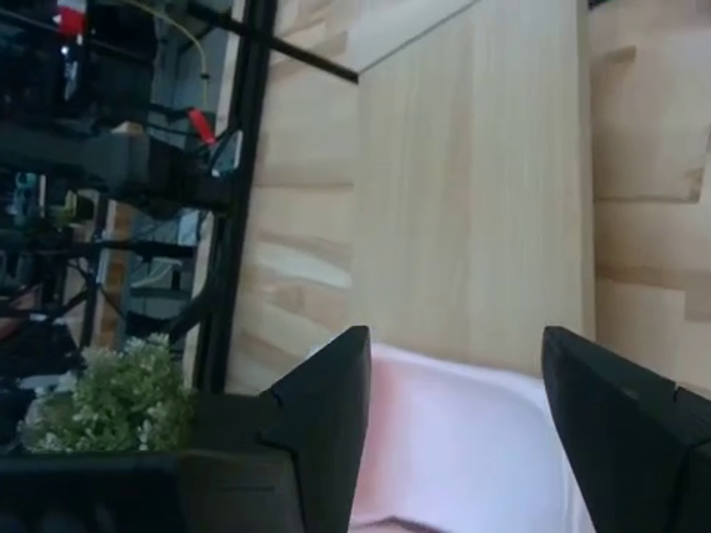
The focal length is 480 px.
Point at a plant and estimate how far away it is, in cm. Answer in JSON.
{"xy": [117, 409], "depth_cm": 44.6}
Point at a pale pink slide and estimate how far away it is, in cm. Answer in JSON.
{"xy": [465, 473], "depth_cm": 23.0}
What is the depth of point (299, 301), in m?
0.523
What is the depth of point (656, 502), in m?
0.064
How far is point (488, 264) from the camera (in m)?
0.269
